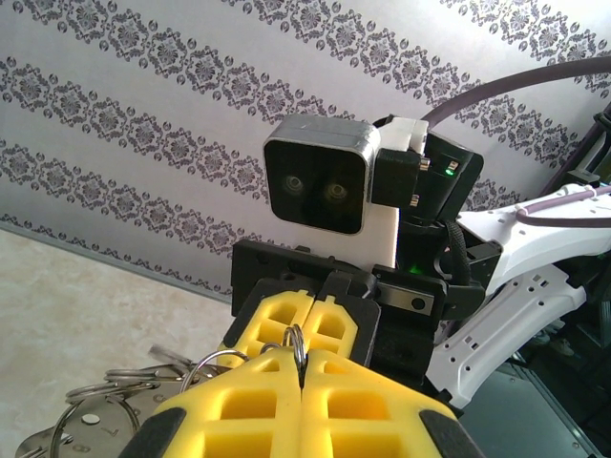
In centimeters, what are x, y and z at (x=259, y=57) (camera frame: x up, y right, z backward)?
(27.0, -6.2, -57.8)

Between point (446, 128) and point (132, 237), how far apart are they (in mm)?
597

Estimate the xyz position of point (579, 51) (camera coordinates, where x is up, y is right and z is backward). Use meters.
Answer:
(0.294, 0.455, -0.604)

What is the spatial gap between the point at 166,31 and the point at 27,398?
0.509 meters

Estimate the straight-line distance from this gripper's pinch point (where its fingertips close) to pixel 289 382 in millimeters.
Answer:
21

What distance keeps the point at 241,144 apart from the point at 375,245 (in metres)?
0.500

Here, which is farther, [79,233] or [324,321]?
[79,233]

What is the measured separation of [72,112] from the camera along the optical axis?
59.7cm

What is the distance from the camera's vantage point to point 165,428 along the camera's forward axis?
5.8cm

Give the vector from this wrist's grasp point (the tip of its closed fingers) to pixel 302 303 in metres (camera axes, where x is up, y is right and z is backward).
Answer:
(0.006, 0.000, -0.056)

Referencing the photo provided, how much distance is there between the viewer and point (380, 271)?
179 mm

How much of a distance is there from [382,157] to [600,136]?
2.382 feet

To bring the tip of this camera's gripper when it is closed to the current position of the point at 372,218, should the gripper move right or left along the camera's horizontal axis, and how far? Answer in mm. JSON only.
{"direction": "right", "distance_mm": 32}

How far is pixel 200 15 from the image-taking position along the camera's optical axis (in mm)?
549

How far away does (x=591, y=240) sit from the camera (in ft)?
1.141

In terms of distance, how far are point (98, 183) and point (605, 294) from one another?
28.96 inches

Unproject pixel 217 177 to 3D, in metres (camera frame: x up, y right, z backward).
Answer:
(0.095, -0.143, -0.656)

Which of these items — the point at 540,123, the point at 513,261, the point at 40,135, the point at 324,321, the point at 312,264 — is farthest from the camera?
the point at 540,123

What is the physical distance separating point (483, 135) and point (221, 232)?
1.646 feet

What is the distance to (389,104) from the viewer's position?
24.40 inches

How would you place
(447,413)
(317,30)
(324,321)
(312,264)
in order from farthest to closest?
(317,30), (312,264), (324,321), (447,413)

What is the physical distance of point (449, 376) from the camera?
43.3cm

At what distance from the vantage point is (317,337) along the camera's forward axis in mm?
138

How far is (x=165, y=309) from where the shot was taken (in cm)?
58.3

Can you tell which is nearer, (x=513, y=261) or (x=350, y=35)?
(x=513, y=261)

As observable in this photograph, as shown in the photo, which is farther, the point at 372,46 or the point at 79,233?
the point at 79,233

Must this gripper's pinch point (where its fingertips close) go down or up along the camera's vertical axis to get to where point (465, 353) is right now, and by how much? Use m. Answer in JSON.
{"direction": "down", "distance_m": 0.107}
